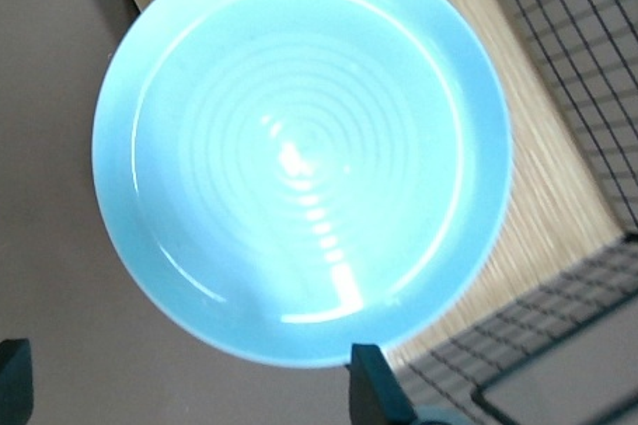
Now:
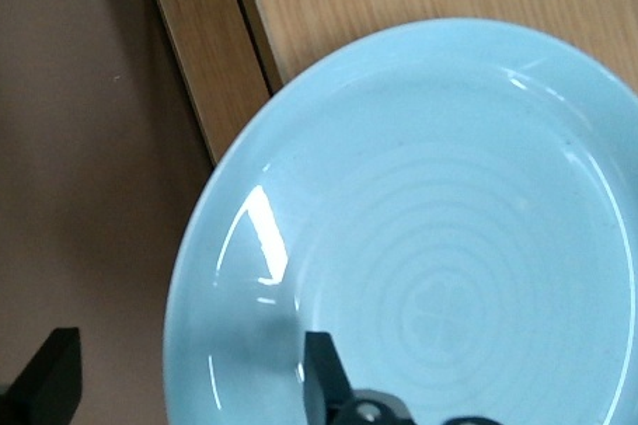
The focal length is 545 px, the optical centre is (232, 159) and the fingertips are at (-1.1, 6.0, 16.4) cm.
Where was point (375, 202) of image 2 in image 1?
[238, 79]
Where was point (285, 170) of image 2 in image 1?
[167, 68]
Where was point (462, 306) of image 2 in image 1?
[316, 143]
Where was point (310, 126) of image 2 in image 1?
[180, 33]
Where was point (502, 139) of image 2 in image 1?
[330, 24]
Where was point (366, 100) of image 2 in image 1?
[217, 10]
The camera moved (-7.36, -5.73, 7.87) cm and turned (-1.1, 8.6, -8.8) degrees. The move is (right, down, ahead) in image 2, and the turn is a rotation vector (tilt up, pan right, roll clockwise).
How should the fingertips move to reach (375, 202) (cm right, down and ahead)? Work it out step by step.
In image 1: (238, 79)
Lens distortion: small
With the camera's turn undone = (238, 79) rotated by (1.1, -8.6, 8.8) degrees = (169, 63)
Shift in x = 169 - 375 = -206 px
Pixels from centre = 169 - 232 = -63 px
Depth = (focal length · move right - pixels from centre · move ahead) / shift = (545 · (-7.36) - (-63) · 7.87) / (-206) = (-4011.2 - (-495.81)) / (-206) = -3515.39 / (-206) = 17.1 cm
Right of the camera = (x - centre x) · depth / focal length = (375 - 232) · 17.1 / 545 = 4.5 cm
Down from the camera = (y - centre y) · depth / focal length = (202 - 159) · 17.1 / 545 = 1.3 cm
From the fingertips = (right, down, depth) - fingertips = (4.5, 1.3, 17.1) - (-1.1, 6.0, 16.4) = (5.6, -4.7, 0.7) cm
Between the fingers? no
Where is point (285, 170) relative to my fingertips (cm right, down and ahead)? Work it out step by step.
In image 1: (167, 68)
Lens distortion: small
With the camera's turn undone = (167, 68) rotated by (1.1, -8.6, 8.8) degrees = (98, 39)
Shift in x = 98 - 285 = -187 px
Pixels from centre = 98 - 232 = -134 px
Depth = (focal length · move right - pixels from centre · move ahead) / shift = (545 · (-7.36) - (-134) · 7.87) / (-187) = (-4011.2 - (-1054.58)) / (-187) = -2956.62 / (-187) = 15.8 cm
Right of the camera = (x - centre x) · depth / focal length = (285 - 232) · 15.8 / 545 = 1.5 cm
Down from the camera = (y - centre y) · depth / focal length = (170 - 159) · 15.8 / 545 = 0.3 cm
From the fingertips = (right, down, depth) - fingertips = (1.5, 0.3, 15.8) - (-1.1, 6.0, 16.4) = (2.6, -5.7, -0.6) cm
Between the fingers? no
